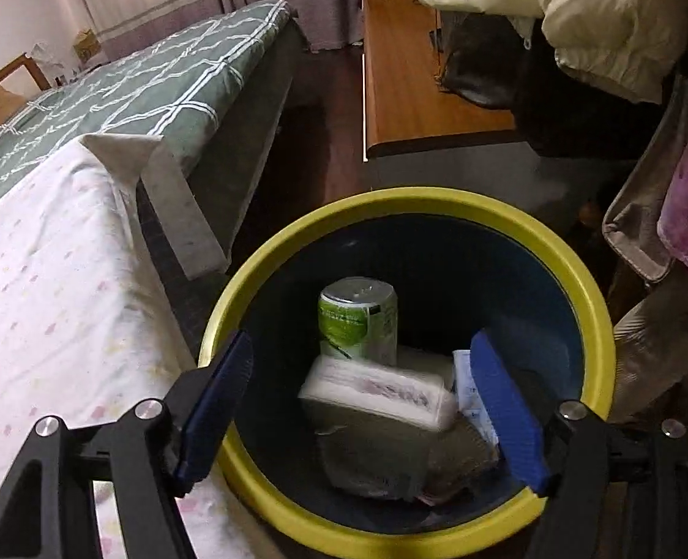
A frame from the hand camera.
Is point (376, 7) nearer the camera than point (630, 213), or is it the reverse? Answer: point (630, 213)
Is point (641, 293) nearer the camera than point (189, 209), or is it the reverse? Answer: point (641, 293)
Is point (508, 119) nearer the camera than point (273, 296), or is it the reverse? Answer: point (273, 296)
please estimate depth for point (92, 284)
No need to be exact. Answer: 205 mm
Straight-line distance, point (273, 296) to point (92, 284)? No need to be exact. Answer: 129 mm
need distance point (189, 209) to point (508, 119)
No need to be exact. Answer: 504 mm
